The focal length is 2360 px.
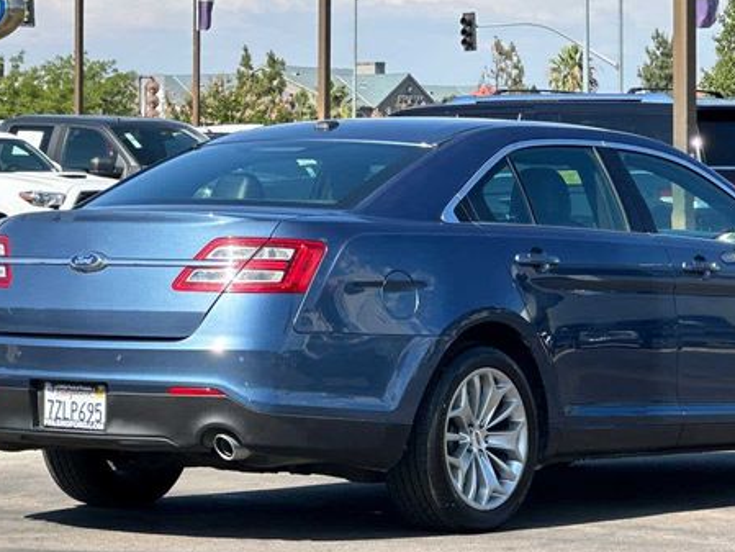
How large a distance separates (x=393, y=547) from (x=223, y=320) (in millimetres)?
1074

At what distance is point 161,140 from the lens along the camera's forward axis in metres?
29.9

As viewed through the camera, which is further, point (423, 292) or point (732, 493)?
point (732, 493)

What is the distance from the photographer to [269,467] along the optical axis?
29.0 ft

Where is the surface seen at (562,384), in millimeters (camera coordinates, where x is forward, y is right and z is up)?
(9546, 789, -438)

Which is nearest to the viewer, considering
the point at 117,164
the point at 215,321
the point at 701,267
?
the point at 215,321

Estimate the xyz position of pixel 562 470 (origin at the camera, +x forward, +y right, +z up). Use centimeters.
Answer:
(1158, 96, -96)

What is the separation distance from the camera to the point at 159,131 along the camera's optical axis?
30.0m

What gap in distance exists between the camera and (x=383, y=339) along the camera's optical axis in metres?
8.86

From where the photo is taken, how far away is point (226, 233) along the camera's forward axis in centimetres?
873

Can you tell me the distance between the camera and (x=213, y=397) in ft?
28.2

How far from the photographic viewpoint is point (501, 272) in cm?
932

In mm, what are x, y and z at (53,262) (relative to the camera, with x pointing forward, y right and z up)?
(9080, -1204, 50)

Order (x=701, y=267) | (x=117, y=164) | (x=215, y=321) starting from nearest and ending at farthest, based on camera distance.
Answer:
1. (x=215, y=321)
2. (x=701, y=267)
3. (x=117, y=164)

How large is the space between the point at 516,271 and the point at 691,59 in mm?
13466

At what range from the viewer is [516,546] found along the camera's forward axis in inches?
351

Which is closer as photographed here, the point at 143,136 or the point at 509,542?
the point at 509,542

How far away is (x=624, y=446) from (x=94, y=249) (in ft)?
8.02

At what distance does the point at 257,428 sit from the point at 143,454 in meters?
0.71

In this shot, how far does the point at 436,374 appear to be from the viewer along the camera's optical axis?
9059 mm

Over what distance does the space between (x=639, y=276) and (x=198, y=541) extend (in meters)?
2.25

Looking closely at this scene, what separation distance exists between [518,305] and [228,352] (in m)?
1.32

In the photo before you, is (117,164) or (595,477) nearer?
(595,477)
